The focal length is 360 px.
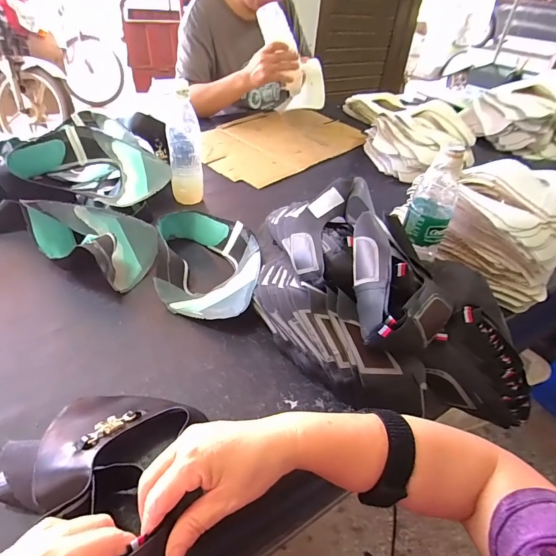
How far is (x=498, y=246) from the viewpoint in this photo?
1.836 ft

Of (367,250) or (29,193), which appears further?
(29,193)

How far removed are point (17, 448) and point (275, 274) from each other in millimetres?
341

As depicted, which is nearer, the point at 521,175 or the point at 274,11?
the point at 521,175

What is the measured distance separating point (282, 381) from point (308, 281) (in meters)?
0.133

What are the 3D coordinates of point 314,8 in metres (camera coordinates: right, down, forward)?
(0.205, -1.508, 2.001)

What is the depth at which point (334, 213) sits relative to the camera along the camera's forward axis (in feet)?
1.747

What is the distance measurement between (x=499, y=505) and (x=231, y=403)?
272mm

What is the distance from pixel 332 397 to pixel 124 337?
29.1 centimetres

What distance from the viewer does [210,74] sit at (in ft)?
3.708

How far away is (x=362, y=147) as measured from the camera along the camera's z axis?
1.073m

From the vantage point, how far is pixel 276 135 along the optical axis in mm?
1067

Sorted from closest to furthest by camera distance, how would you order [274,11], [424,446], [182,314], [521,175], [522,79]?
[424,446]
[182,314]
[521,175]
[274,11]
[522,79]

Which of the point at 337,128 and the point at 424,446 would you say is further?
the point at 337,128

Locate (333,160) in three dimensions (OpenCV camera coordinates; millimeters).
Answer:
(155, -329, 996)

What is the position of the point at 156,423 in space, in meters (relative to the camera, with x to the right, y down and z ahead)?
(-0.142, 0.170, 0.417)

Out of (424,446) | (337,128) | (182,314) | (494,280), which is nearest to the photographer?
(424,446)

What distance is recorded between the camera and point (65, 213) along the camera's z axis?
20.95 inches

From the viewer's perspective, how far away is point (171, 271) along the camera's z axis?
0.542m

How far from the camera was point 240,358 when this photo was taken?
1.531 feet

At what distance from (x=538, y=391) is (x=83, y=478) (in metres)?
1.554

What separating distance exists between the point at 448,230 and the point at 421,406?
1.057 feet

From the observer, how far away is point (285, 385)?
17.51 inches
